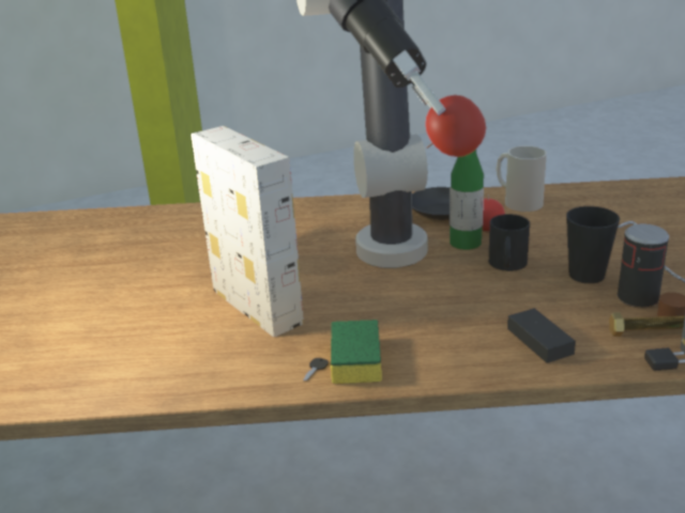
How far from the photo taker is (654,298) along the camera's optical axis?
1.276 meters

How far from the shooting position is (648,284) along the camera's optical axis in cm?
126.0

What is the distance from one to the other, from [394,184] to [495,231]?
19.2 centimetres

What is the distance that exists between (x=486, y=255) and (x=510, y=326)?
250mm

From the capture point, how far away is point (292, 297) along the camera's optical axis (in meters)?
1.261

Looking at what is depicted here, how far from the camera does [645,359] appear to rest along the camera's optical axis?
1156mm

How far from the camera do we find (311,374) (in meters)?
1.172

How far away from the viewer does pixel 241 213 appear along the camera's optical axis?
1.218m

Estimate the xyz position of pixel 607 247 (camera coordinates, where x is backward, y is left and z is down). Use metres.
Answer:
(-1.324, -0.435, -0.015)

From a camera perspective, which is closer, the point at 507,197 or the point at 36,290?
the point at 36,290

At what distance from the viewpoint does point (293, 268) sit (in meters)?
1.241

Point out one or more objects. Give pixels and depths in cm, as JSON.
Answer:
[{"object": "sponge", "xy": [355, 352], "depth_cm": 115.4}, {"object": "mug", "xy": [508, 243], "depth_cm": 136.2}, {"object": "box", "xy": [249, 227], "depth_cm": 121.0}]

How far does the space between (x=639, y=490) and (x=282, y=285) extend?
1.132 meters

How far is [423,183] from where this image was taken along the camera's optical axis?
4.581 ft

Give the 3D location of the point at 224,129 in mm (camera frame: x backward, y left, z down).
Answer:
(-1281, 184, -198)

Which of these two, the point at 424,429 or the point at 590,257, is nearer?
the point at 590,257

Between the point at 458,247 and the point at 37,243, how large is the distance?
809mm

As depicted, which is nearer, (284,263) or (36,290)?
(284,263)
